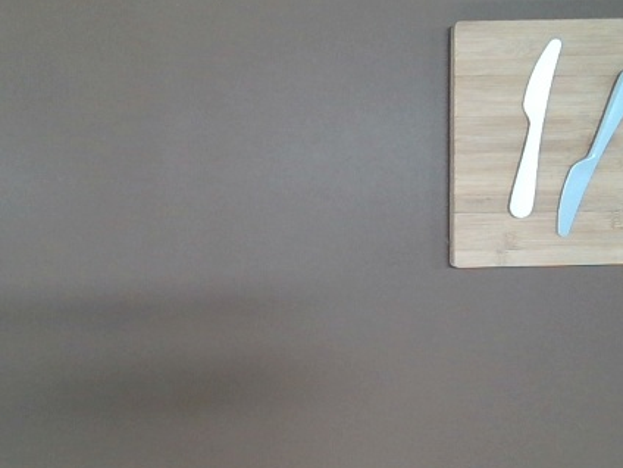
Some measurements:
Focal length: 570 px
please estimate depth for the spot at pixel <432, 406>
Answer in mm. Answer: 588
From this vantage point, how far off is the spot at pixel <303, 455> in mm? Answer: 587
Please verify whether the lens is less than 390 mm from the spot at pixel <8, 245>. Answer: no
